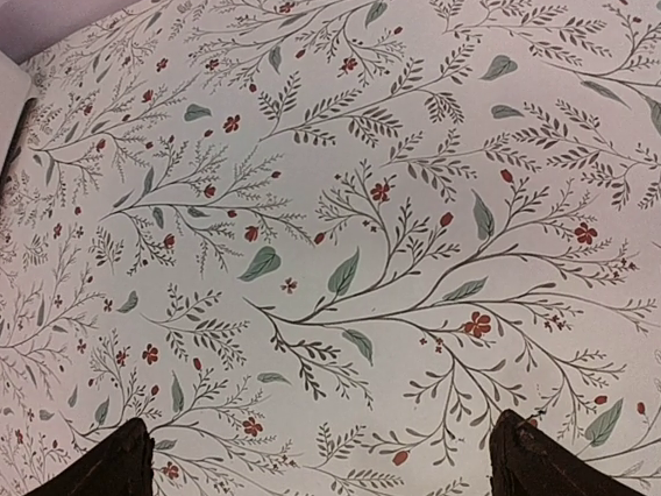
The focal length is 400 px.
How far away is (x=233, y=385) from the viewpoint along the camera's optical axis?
10.31 inches

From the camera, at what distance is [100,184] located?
0.351 m

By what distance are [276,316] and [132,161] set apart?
216 millimetres

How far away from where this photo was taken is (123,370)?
294 mm

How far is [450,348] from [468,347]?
11 mm

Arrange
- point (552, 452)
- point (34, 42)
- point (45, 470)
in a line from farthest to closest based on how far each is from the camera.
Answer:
1. point (34, 42)
2. point (45, 470)
3. point (552, 452)

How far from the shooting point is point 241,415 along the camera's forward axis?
0.255m

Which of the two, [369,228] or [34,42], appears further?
[34,42]

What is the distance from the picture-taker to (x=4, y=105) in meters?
0.394

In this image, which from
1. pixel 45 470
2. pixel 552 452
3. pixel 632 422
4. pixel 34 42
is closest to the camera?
pixel 552 452

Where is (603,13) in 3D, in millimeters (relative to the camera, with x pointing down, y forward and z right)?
(-192, 235, 229)

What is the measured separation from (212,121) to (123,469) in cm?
29.8

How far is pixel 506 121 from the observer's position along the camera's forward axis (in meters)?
0.244

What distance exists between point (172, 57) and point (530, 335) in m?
0.408

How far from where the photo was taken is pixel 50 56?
47.6cm

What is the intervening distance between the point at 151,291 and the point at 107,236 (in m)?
0.084

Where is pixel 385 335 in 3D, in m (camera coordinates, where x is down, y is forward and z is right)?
(0.054, 0.240, 0.034)

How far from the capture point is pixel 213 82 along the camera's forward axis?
332 mm

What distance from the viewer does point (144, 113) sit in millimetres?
353

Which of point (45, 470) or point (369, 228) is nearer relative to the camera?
point (369, 228)

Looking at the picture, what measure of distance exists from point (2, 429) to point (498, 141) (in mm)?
601

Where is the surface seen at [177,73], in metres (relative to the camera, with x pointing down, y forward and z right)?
(-0.175, 0.352, -0.153)

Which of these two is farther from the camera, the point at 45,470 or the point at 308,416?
the point at 45,470
